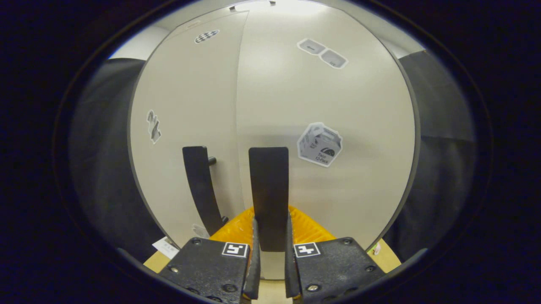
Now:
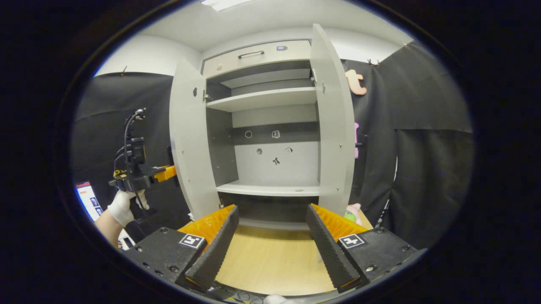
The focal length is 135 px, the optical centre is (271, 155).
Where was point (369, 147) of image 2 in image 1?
hidden
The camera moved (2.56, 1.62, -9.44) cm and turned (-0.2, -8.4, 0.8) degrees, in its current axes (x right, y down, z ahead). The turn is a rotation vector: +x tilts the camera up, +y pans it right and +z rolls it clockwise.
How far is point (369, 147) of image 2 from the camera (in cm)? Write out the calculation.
Match in image 1: hidden, so can't triangulate
Depth by eye ~ 25.0 cm
